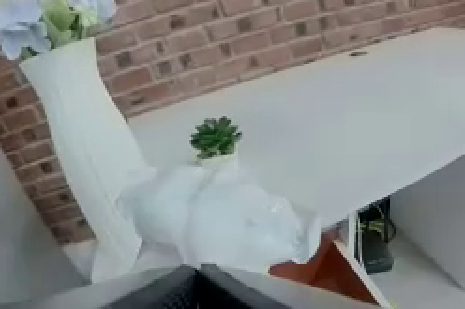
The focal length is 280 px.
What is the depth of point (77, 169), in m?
0.27
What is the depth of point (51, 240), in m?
0.86
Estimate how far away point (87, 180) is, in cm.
26.9
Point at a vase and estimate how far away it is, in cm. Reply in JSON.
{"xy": [89, 147], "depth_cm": 26.1}
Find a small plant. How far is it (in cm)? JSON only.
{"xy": [216, 139], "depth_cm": 36.8}
